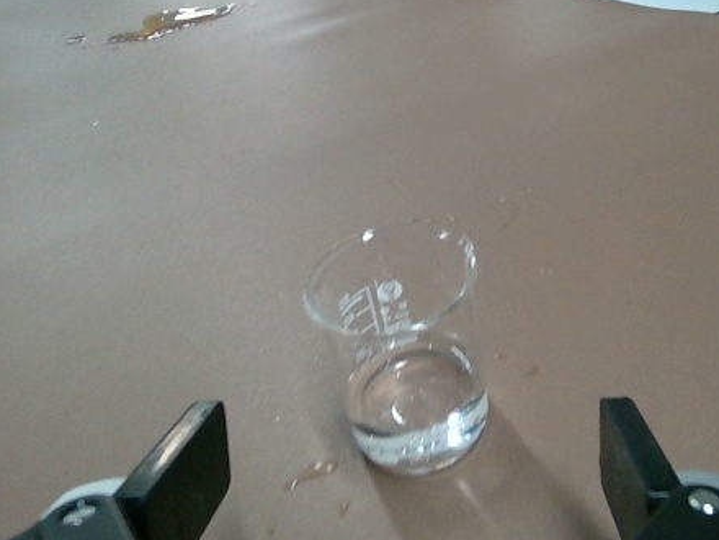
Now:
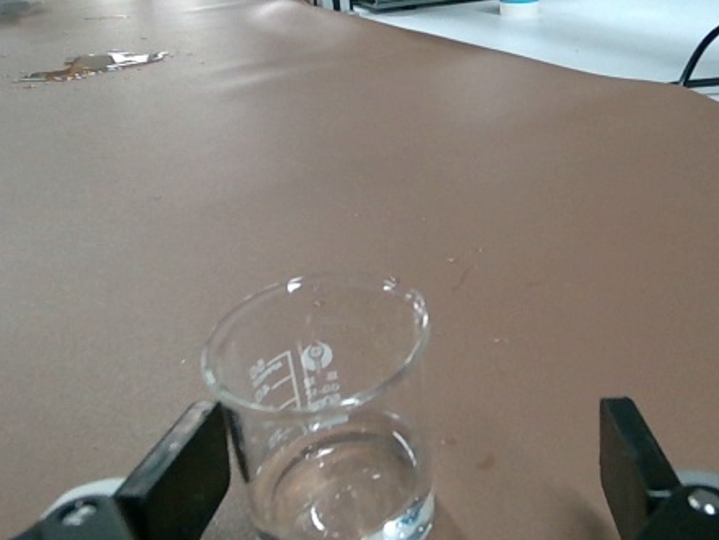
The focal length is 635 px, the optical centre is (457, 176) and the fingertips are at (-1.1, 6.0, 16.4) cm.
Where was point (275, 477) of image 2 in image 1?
[363, 383]
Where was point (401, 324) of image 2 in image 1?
[455, 265]
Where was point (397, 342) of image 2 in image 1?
[453, 278]
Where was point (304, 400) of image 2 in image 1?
[382, 324]
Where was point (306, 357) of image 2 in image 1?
[381, 291]
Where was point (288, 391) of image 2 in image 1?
[368, 318]
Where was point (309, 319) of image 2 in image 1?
[382, 261]
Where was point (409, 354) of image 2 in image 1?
[461, 289]
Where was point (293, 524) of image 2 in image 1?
[379, 418]
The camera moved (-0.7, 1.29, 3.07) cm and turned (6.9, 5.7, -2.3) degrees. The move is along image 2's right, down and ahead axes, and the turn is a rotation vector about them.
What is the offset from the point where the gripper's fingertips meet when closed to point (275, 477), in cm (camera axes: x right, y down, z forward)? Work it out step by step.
In image 1: (363, 383)
Lens distortion: small
With the camera's turn undone = (363, 383) rotated by (-6.9, -5.7, 2.3) degrees = (280, 471)
Disparity in y = 471 − 477 = -6 px, too small to triangulate
Estimated depth ≈ 15.3 cm
Right of the camera = (x − centre x) × depth / focal length = (275 − 457) × 15.3 / 635 = -4.4 cm
Down from the camera = (y − centre y) × depth / focal length = (477 − 176) × 15.3 / 635 = 7.3 cm
From the fingertips = (right, down, depth) − fingertips = (-4.4, 7.3, 15.3) − (-1.1, 6.0, 16.4) = (-3.3, 1.3, -1.1) cm
Is that point where the fingertips would close? maybe
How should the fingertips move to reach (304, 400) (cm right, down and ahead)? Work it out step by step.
In image 1: (382, 324)
Lens distortion: small
With the camera's turn undone = (382, 324) rotated by (-6.9, -5.7, 2.3) degrees = (305, 406)
Disparity in y = 406 − 400 = 6 px, too small to triangulate
Estimated depth ≈ 17.2 cm
Right of the camera = (x − centre x) × depth / focal length = (304 − 457) × 17.2 / 635 = -4.1 cm
Down from the camera = (y − centre y) × depth / focal length = (400 − 176) × 17.2 / 635 = 6.1 cm
From the fingertips = (right, down, depth) − fingertips = (-4.1, 6.1, 17.2) − (-1.1, 6.0, 16.4) = (-3.0, 0.1, 0.8) cm
Is that point where the fingertips would close? maybe
